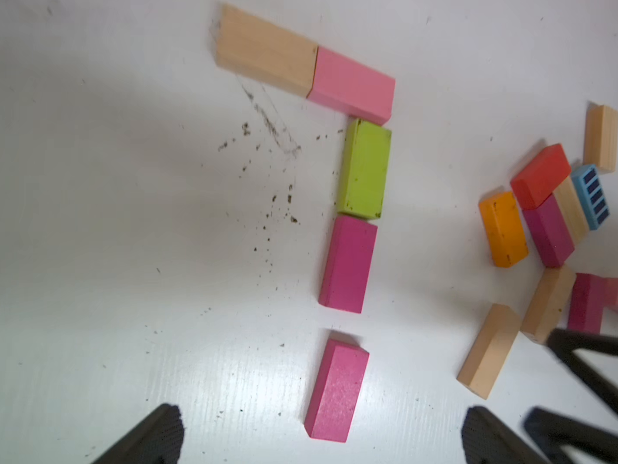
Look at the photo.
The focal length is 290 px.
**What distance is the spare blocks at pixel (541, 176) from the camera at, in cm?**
Depth: 26.3 centimetres.

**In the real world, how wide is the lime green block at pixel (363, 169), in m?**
That'd be about 0.033 metres.

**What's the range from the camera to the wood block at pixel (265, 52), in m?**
The camera is 0.178 metres from the wood block at pixel (265, 52).

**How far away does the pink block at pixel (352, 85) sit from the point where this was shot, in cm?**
Somewhere near 19.7 centimetres.

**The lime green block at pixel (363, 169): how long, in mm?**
About 63 millimetres, I think.

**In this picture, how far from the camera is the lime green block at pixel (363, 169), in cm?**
It's 20.1 centimetres away.

